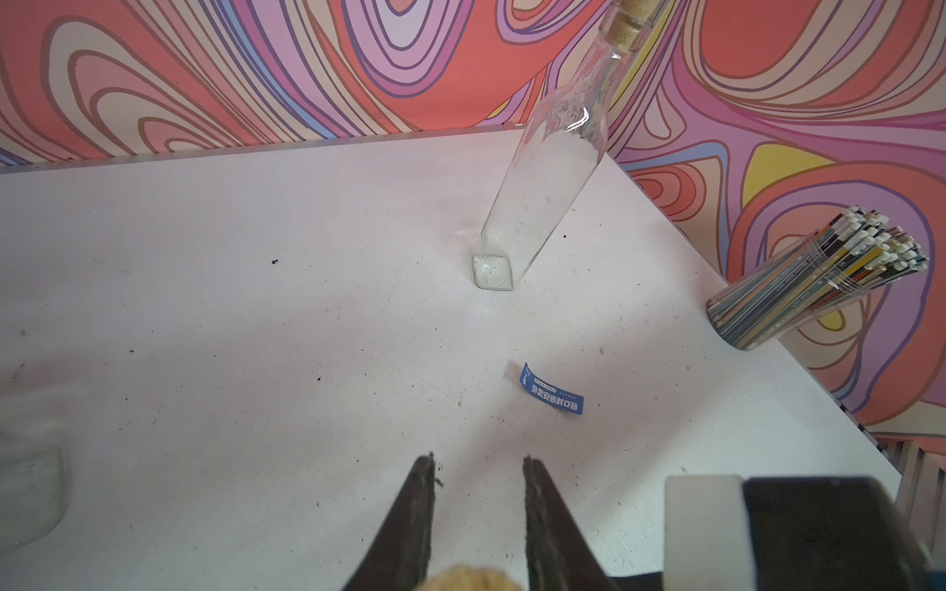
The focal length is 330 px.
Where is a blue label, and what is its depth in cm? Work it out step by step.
Position in the image: (566, 401)
Edge pixels: (521, 374), (582, 411)
Size in pixels = √((582 - 521)² + (411 - 374)²) = 71 px
True size ≈ 6.9 cm
Distance from the camera = focal length · true size / size in pixels = 330 · 6.9 / 71 = 32.1 cm
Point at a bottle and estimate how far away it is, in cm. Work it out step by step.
Position in the image: (559, 150)
Edge pixels: (527, 124), (602, 156)
Size in pixels = √((602 - 527)² + (156 - 124)²) = 82 px
True size ≈ 6.5 cm
Distance from the camera = focal length · true size / size in pixels = 330 · 6.5 / 82 = 26.2 cm
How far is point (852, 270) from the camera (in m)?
0.349
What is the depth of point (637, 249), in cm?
52.0
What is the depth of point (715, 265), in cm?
62.9
